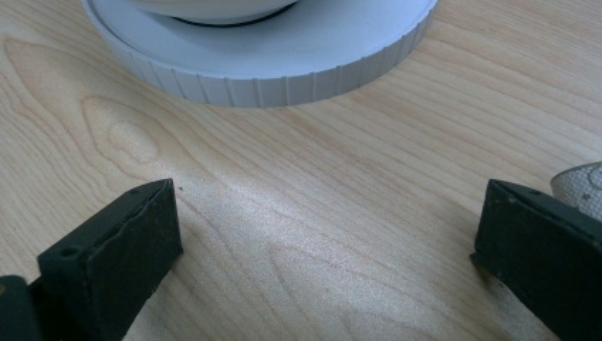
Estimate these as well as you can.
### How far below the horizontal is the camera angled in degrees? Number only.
63

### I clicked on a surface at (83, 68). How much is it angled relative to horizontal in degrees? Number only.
0

